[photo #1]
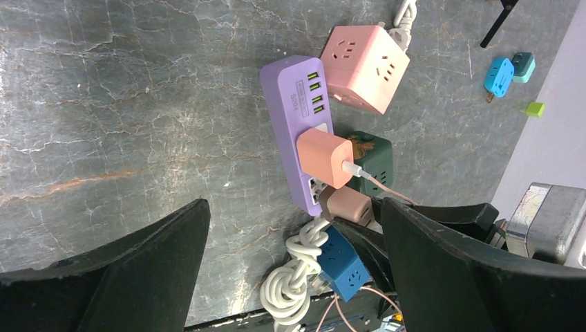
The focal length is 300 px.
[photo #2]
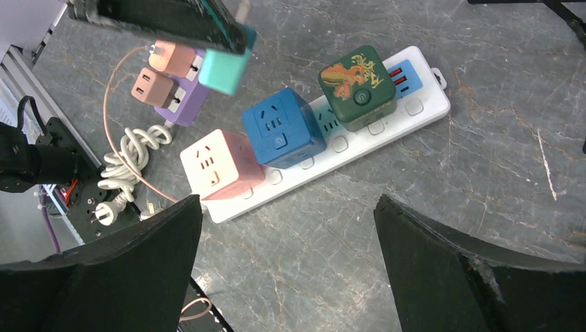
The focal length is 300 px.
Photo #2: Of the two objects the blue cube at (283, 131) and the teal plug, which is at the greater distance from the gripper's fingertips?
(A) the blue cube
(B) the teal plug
A

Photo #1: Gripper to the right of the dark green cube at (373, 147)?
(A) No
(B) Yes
A

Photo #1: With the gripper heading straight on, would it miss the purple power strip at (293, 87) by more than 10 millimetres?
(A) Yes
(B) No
A

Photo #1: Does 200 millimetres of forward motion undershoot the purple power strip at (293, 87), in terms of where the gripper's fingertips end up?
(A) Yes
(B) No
B

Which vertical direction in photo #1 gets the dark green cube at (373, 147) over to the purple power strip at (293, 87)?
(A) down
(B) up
B

